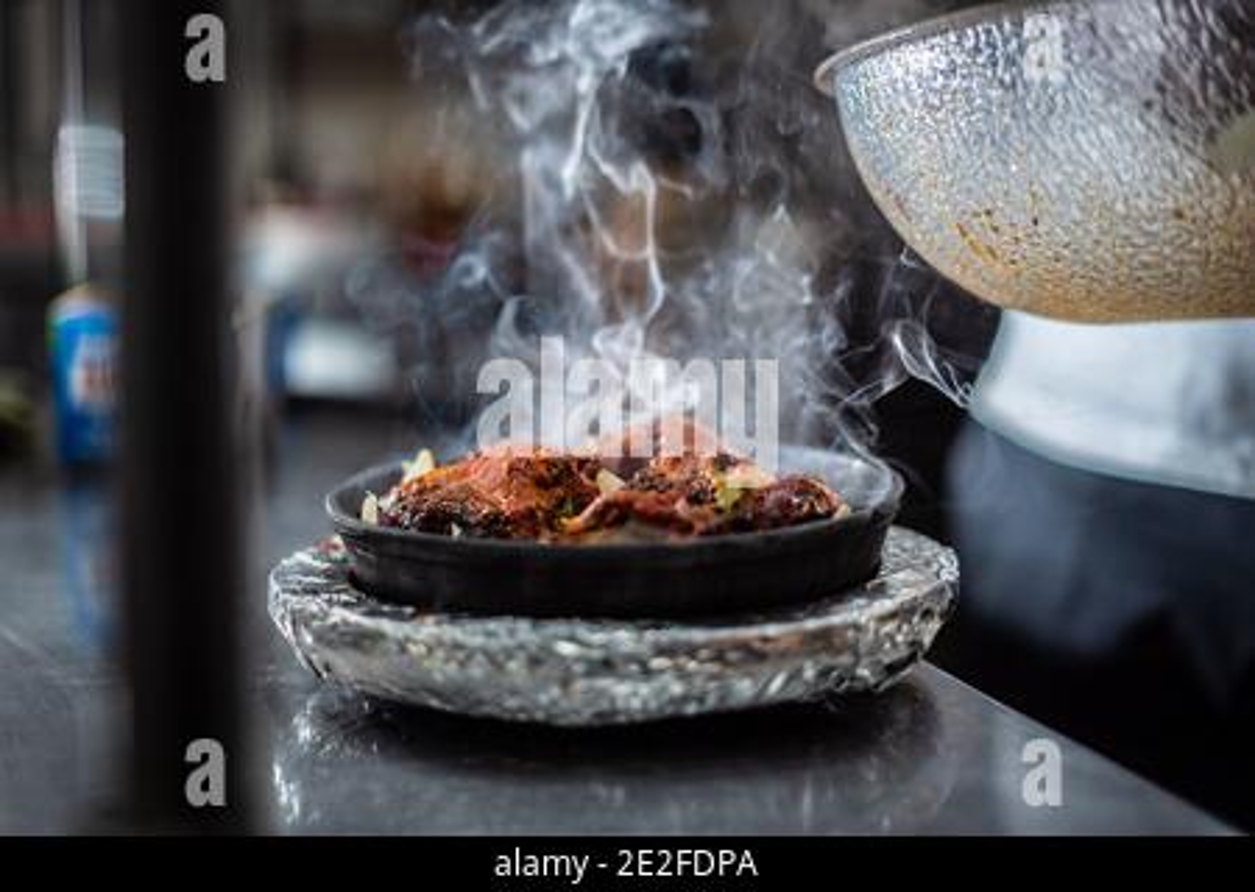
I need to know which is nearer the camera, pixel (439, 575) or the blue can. The nearer to the camera, of pixel (439, 575) and the blue can, is pixel (439, 575).
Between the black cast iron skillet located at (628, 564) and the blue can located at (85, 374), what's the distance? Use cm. The actual distance between the black cast iron skillet located at (628, 564) and the blue can located at (85, 374) is close to 86.6 cm.
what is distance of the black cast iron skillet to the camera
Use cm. The camera sees the black cast iron skillet at a depth of 73.6 cm.
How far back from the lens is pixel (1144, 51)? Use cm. The camera is separated from pixel (1144, 51) by 69.4 cm.
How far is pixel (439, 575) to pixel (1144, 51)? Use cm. The straight-line distance between pixel (439, 575) and pixel (1144, 51) is 31.7 cm.
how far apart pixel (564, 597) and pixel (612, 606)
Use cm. A straight line from pixel (564, 597) to pixel (612, 606) would be 1.8 cm long.
